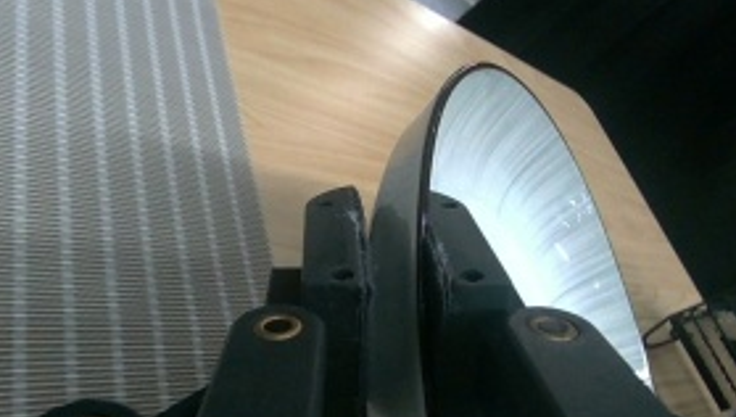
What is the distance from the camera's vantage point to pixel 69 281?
16.0 centimetres

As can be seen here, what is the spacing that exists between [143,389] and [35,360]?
1.19 inches

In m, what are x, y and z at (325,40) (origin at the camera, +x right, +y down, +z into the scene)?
(-0.026, -0.100, 0.343)

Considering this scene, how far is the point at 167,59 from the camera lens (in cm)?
24.0

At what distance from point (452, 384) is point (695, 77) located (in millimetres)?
1528

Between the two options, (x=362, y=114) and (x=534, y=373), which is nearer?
(x=534, y=373)

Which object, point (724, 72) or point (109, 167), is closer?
point (109, 167)

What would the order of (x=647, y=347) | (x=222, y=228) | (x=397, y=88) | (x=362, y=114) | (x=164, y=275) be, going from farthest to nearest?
1. (x=647, y=347)
2. (x=397, y=88)
3. (x=362, y=114)
4. (x=222, y=228)
5. (x=164, y=275)

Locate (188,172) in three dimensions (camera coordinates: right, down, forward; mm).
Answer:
(-68, -13, 213)

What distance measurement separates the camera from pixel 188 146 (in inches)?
8.68

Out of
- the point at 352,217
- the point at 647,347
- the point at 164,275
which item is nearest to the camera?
the point at 352,217

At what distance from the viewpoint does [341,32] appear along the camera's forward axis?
362 mm

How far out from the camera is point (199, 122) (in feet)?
0.762

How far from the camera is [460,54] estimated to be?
1.580 feet

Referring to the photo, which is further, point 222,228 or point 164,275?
point 222,228

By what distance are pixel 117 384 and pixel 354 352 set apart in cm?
10.5

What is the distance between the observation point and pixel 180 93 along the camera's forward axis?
23.4cm

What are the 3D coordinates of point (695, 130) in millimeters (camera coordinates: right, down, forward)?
(740, -176, 1355)

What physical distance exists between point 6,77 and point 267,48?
0.138 metres

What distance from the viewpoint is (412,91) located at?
0.384 metres

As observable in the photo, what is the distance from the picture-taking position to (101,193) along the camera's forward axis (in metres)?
0.183

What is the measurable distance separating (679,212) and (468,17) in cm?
69.8

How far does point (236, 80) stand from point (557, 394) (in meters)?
0.232
